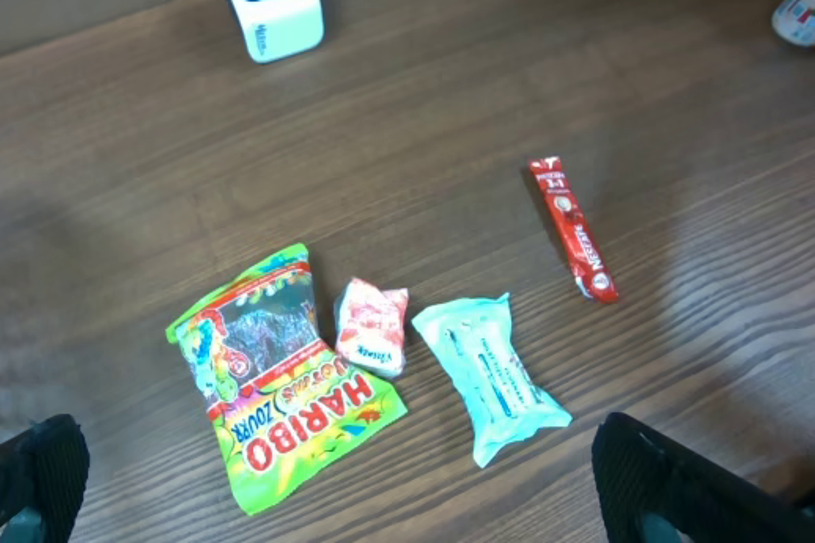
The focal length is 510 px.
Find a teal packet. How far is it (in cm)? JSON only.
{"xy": [464, 325], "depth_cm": 40.3}
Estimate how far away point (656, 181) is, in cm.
49.5
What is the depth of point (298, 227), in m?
0.48
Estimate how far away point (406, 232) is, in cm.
47.9
